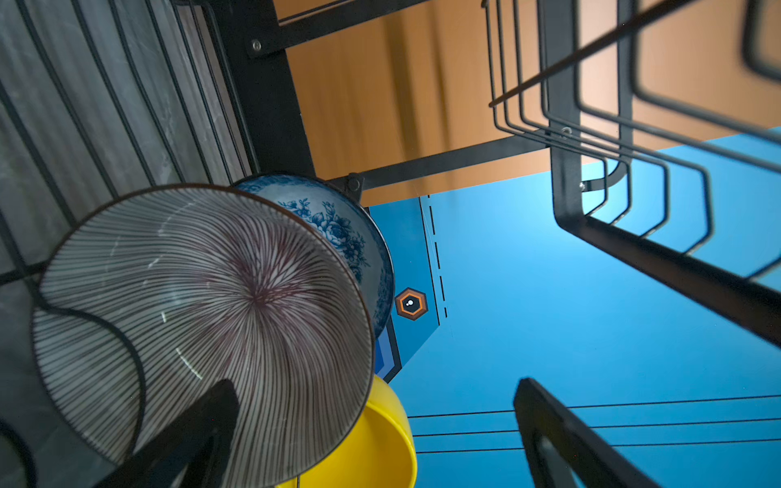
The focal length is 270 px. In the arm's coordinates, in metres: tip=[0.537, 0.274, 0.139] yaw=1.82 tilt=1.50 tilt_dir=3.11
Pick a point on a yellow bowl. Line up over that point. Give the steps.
Yellow bowl: at (371, 448)
Where the gripper would land: (137, 417)
Gap right in the picture: about 0.160 m
Gap up in the picture: about 0.016 m, after correcting for the viewing angle (in raw pixels, the point is below the landing spot)
Picture right, in the arm's axes = (cos(yaw), sin(yaw)) = (cos(1.82), sin(1.82)) = (-0.247, 0.969)
Picture up, in the arm's axes = (-sin(yaw), cos(yaw)) = (-0.969, -0.247)
Move = gap right * picture right + gap up * picture up = 0.160 * (-0.247, 0.969) + 0.016 * (-0.969, -0.247) = (-0.055, 0.151) m
New position = tip + move = (0.537, 0.274) + (-0.055, 0.151) = (0.482, 0.425) m
Distance to move = sqrt((-0.055)^2 + 0.151^2) = 0.161 m
Lined up to begin with (within 0.02 m)? 0.161 >= 0.02, so no
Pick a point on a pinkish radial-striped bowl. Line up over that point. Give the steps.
Pinkish radial-striped bowl: at (202, 303)
Where the gripper would land: (137, 417)
Gap right in the picture: about -0.008 m, after correcting for the viewing angle (in raw pixels, the point is right of the landing spot)
Gap up in the picture: about 0.043 m
Picture right, in the arm's axes = (cos(yaw), sin(yaw)) = (cos(1.82), sin(1.82)) = (-0.247, 0.969)
Picture up, in the arm's axes = (-sin(yaw), cos(yaw)) = (-0.969, -0.247)
Move = gap right * picture right + gap up * picture up = -0.008 * (-0.247, 0.969) + 0.043 * (-0.969, -0.247) = (-0.040, -0.018) m
New position = tip + move = (0.537, 0.274) + (-0.040, -0.018) = (0.497, 0.256) m
Distance to move = sqrt((-0.040)^2 + (-0.018)^2) = 0.044 m
Lined up to begin with (within 0.02 m)? 0.044 >= 0.02, so no
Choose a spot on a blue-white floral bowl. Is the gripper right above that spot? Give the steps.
Blue-white floral bowl: at (338, 220)
Where the gripper would land: (137, 417)
Gap right in the picture: about 0.014 m
Gap up in the picture: about 0.111 m
Picture right, in the arm's axes = (cos(yaw), sin(yaw)) = (cos(1.82), sin(1.82)) = (-0.247, 0.969)
Picture up, in the arm's axes = (-sin(yaw), cos(yaw)) = (-0.969, -0.247)
Move = gap right * picture right + gap up * picture up = 0.014 * (-0.247, 0.969) + 0.111 * (-0.969, -0.247) = (-0.111, -0.014) m
New position = tip + move = (0.537, 0.274) + (-0.111, -0.014) = (0.426, 0.260) m
Distance to move = sqrt((-0.111)^2 + (-0.014)^2) = 0.112 m
Lined up (within 0.02 m)? 0.112 >= 0.02, so no
